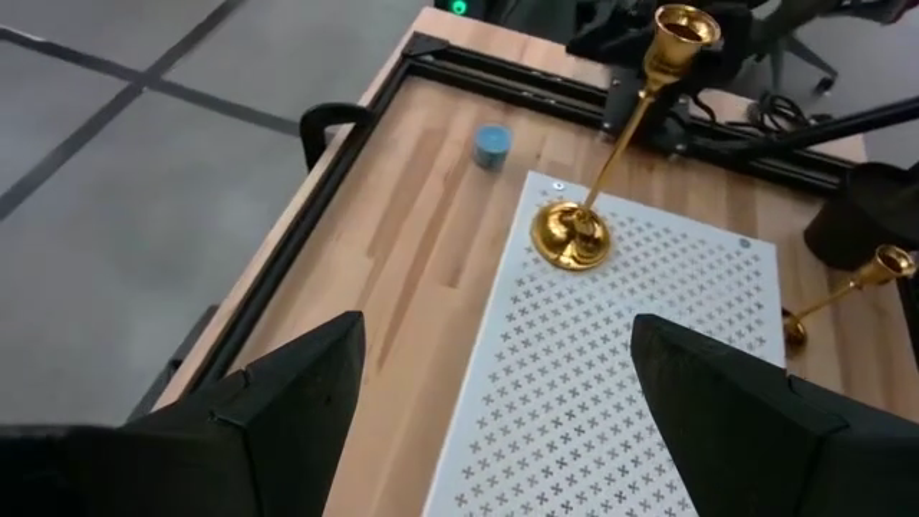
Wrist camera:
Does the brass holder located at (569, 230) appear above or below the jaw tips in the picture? Above.
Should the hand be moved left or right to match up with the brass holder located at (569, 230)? Right.
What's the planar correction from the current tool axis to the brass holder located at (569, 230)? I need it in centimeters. Right 8 cm; down 5 cm.
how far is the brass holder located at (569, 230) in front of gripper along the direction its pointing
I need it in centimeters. 27 cm.
